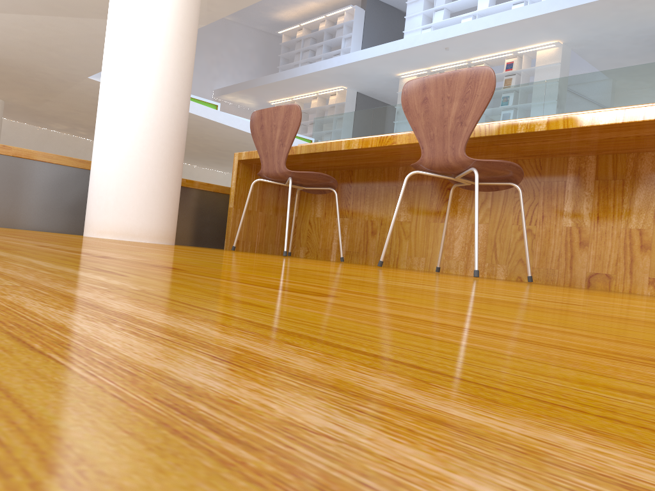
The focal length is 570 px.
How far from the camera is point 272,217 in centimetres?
367

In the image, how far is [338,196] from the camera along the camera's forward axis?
3.44 metres

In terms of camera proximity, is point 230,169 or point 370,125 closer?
point 370,125

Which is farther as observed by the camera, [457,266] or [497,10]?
[497,10]

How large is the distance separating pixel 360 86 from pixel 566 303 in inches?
535

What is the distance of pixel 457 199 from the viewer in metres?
2.82

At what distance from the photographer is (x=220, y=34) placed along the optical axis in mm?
16035

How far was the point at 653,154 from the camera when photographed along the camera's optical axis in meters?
2.19

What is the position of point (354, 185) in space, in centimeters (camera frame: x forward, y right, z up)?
(335, 16, 35)

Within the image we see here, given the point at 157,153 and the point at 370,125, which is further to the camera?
the point at 370,125

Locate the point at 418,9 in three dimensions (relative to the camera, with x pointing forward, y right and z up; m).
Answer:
(12.33, 1.98, 5.14)

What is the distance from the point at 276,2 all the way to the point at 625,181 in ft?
46.3

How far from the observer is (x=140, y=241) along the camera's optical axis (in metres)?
2.63

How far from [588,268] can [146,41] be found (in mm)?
2188

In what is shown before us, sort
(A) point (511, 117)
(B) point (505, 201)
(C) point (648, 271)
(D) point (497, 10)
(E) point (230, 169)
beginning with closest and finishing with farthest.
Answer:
(C) point (648, 271), (B) point (505, 201), (A) point (511, 117), (D) point (497, 10), (E) point (230, 169)

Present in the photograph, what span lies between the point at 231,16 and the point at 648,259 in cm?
1565

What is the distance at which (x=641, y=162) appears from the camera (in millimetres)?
2216

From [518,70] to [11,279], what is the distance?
11.3m

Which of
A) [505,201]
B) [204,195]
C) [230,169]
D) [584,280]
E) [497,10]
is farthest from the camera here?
[230,169]

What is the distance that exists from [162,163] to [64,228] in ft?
2.58

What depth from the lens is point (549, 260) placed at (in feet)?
8.04

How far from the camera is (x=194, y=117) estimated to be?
34.9 ft

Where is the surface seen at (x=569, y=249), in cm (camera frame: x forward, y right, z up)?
(239, 102, -1)
